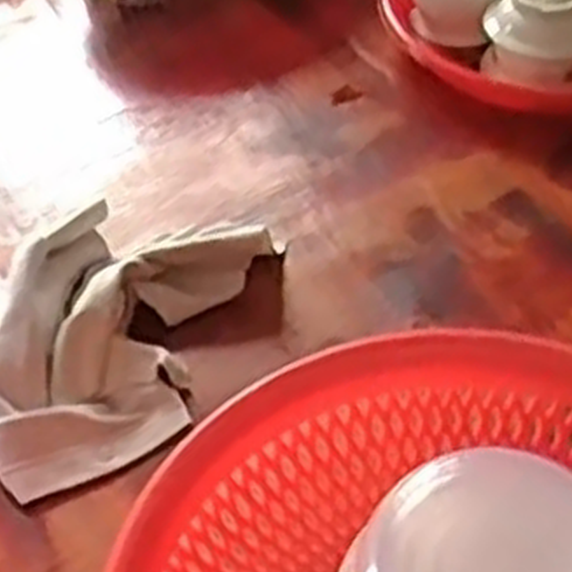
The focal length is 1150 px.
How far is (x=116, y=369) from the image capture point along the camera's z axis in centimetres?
60.5

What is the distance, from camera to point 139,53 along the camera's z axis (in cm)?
84.7

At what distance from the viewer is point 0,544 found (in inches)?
22.20

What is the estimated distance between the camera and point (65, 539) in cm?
55.6

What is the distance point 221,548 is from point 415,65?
401 mm

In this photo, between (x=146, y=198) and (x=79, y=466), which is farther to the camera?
(x=146, y=198)

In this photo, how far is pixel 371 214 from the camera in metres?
0.69

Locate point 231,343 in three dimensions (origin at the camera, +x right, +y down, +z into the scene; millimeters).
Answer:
(-30, 32, 639)

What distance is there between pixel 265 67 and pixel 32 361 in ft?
1.01

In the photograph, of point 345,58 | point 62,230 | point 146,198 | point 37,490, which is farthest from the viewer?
point 345,58

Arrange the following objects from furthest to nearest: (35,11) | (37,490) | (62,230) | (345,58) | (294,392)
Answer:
(35,11)
(345,58)
(62,230)
(37,490)
(294,392)

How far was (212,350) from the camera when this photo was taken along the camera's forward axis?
62.7cm

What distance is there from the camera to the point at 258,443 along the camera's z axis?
0.49 metres

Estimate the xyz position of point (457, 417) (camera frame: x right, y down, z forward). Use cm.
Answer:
(7.7, 5.9, 51.3)

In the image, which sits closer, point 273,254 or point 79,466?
point 79,466

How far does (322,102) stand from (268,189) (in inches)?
3.85

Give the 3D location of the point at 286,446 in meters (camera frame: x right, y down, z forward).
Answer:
(0.000, 0.070, 0.502)

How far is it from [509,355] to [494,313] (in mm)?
130

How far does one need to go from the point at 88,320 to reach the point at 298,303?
0.12 metres

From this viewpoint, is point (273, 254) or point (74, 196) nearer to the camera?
point (273, 254)

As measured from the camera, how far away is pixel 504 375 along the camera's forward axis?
1.627 ft

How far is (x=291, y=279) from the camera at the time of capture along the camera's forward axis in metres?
0.67

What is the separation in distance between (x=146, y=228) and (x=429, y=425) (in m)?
0.26
